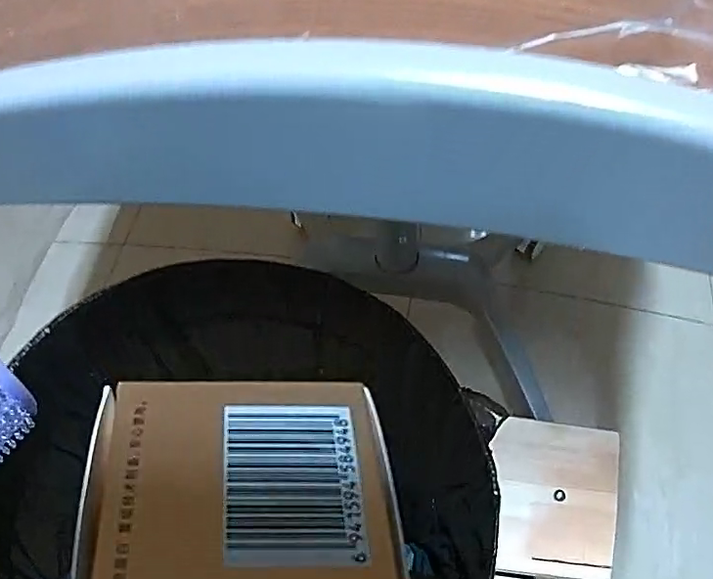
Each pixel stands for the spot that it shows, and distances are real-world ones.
* **spatial distance the point at (258, 530) to the point at (69, 269):** 1202 millimetres
* **black-lined bin pixel:** (250, 310)
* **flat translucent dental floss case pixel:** Flat translucent dental floss case not found
* **the point at (292, 295)-the point at (361, 396) closer to camera:** The point at (361, 396)
* **can see the cardboard box:** True
